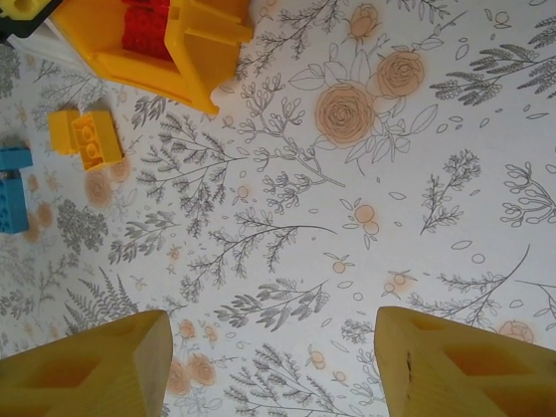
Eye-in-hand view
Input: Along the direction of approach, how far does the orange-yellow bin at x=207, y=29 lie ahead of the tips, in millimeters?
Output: 180
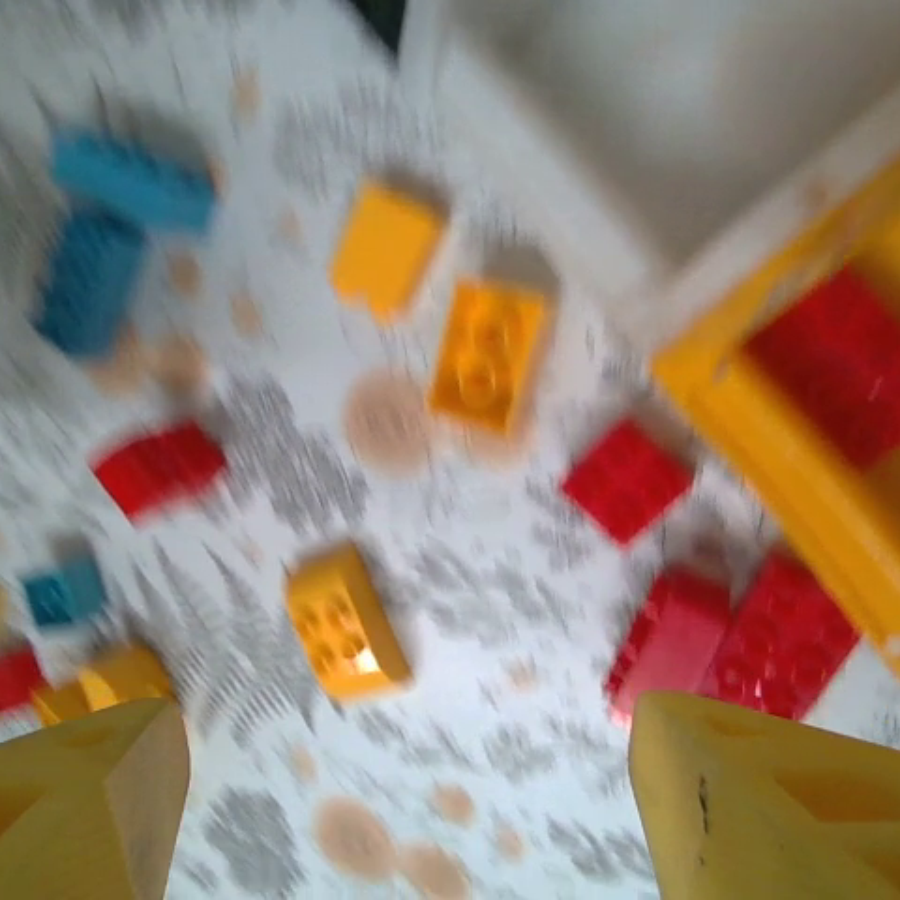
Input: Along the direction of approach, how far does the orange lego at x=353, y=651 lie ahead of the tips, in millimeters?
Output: 159
